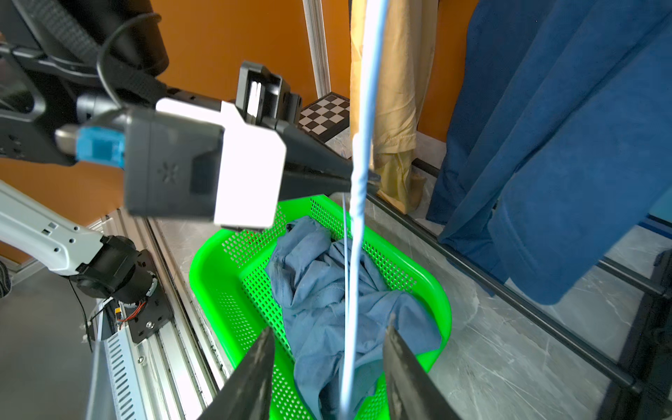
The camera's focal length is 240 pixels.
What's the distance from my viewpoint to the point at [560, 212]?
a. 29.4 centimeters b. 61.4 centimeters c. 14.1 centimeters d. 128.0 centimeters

c

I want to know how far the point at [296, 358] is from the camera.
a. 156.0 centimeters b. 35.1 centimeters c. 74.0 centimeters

b

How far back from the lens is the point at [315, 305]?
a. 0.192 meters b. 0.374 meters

b

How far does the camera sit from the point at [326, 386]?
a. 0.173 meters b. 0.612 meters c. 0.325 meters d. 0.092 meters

c

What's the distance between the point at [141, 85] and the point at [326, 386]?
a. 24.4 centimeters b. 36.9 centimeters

b

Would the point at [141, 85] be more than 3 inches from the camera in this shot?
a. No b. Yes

b

